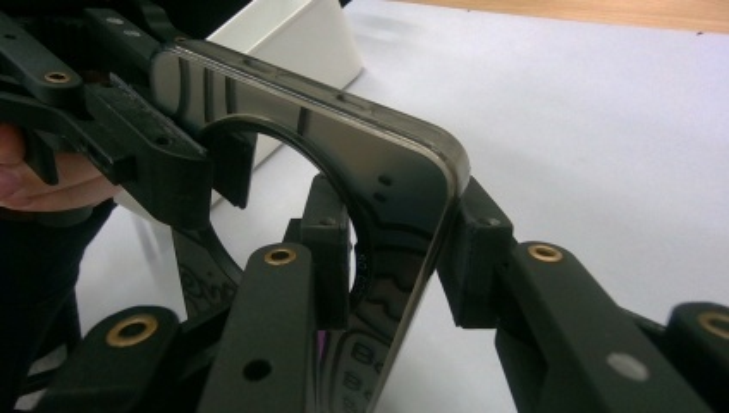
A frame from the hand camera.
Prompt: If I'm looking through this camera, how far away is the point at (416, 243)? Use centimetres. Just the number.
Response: 8.4

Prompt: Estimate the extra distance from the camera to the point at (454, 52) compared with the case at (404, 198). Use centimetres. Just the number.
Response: 27.8

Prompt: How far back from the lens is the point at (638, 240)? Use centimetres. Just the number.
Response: 19.8

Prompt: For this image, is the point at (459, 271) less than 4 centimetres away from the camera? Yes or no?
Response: no

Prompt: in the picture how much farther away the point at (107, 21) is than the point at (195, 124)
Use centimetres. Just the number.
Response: 2.5

